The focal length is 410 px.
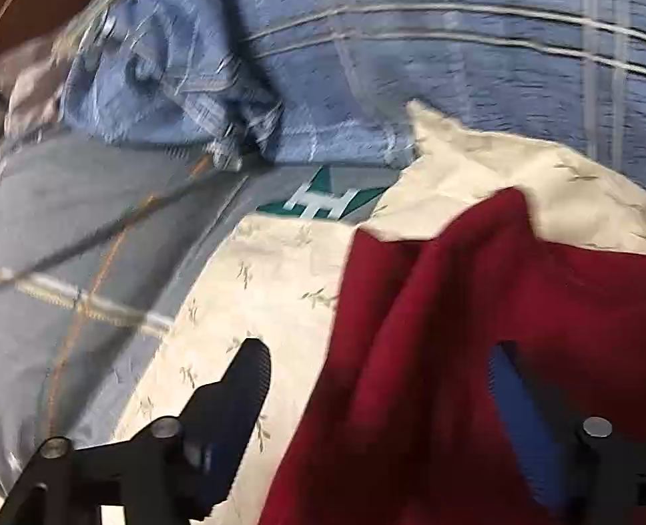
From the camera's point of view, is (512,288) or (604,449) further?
(512,288)

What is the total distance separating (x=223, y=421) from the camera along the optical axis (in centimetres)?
8.2

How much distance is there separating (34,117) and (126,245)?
18.0cm

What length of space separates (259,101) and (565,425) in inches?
12.34

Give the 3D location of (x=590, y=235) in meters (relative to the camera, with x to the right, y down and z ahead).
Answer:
(0.133, -0.012, 0.174)

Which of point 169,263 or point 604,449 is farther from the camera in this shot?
point 169,263

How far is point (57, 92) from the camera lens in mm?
318

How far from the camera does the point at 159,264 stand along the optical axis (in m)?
0.327

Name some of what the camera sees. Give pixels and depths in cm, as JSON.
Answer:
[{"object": "red garment", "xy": [567, 315], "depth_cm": 13.3}, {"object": "cream cloth", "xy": [267, 275], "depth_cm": 25.8}]

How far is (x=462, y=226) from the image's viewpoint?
155 mm

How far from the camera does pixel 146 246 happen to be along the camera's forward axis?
0.321 metres

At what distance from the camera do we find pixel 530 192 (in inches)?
7.55

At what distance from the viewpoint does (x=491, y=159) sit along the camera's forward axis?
0.670ft

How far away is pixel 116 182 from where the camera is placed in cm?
31.4

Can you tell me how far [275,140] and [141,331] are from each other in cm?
19.8

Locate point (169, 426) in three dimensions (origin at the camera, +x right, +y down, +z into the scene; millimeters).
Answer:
(-33, 35, 79)

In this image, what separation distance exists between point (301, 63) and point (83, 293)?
250 millimetres

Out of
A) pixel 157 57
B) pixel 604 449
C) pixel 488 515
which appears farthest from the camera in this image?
pixel 157 57
